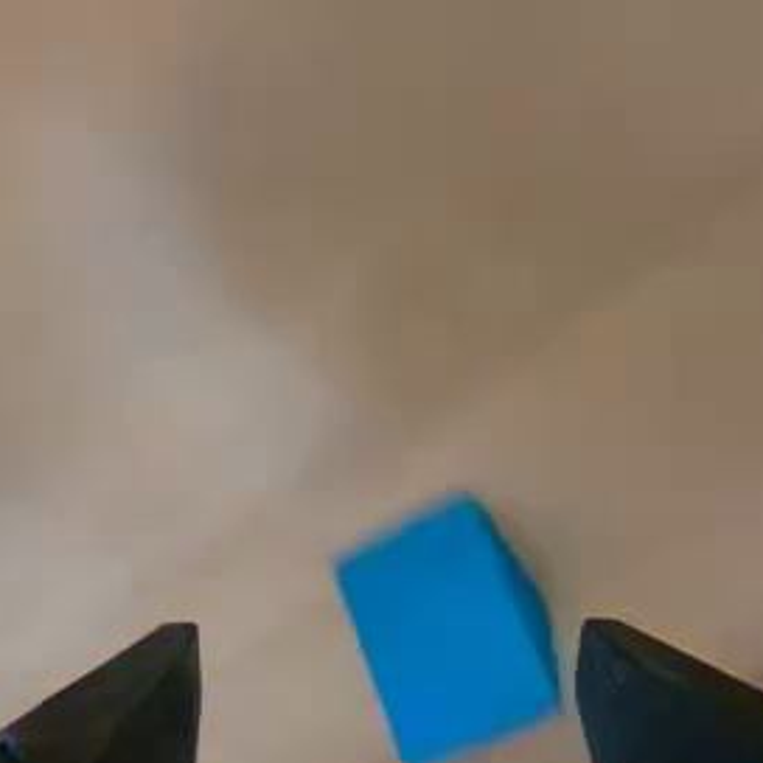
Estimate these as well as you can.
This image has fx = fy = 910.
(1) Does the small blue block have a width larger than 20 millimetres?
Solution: Yes
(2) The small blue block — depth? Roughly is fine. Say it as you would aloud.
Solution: One hundred fifty-nine millimetres
